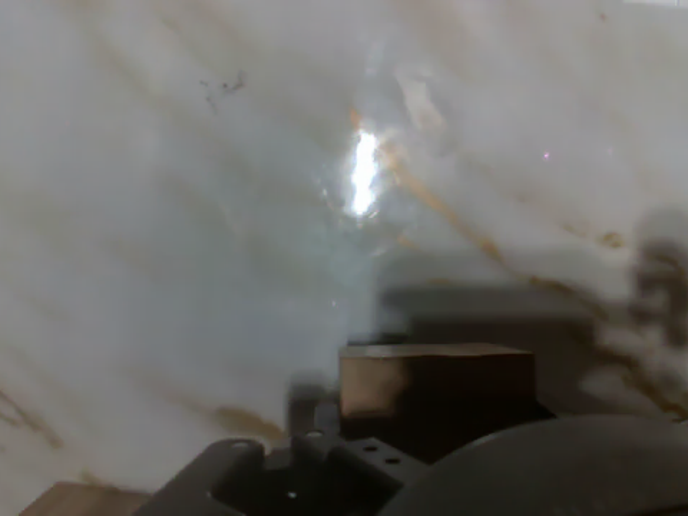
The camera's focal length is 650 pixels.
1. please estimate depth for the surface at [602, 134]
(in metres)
0.354m.
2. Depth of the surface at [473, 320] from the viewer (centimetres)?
36.0cm.
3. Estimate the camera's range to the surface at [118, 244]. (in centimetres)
37.2cm.
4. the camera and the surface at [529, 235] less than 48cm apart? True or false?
True.
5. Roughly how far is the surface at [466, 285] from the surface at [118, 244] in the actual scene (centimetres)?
20.0cm.
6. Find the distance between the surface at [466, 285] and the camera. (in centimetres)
36.0cm.
